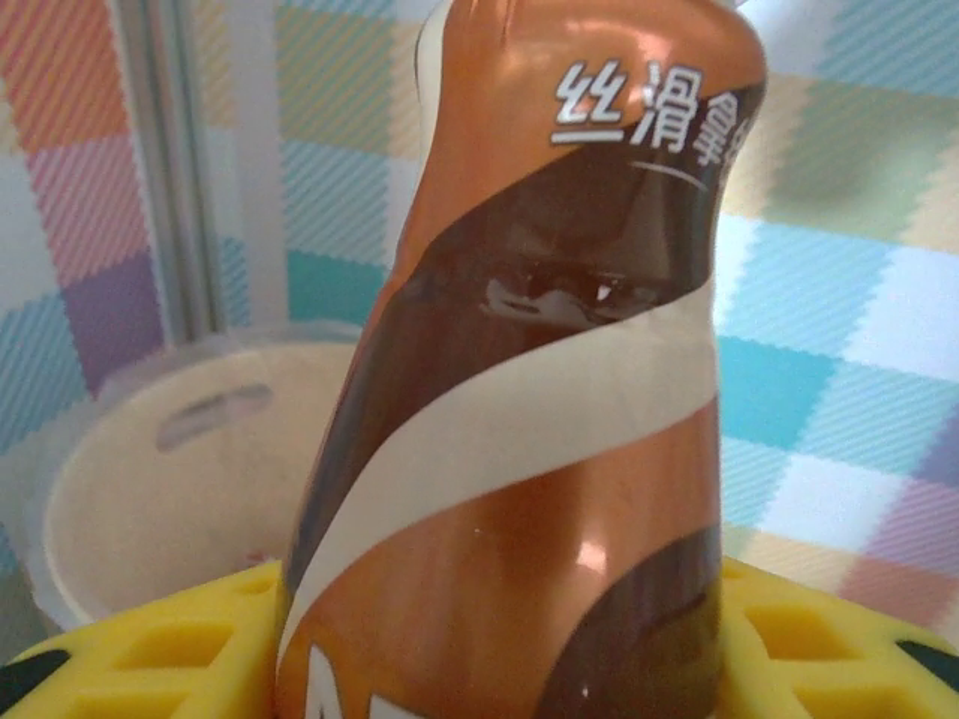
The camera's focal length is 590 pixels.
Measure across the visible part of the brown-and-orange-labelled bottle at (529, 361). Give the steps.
Physical span ≈ 4.0 cm
Endpoints: (359, 348), (714, 376)
Apparent span = √((714 − 359)² + (376 − 348)²) = 356 px
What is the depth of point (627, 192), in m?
0.062
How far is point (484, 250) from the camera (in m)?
0.063
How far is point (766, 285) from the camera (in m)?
0.412
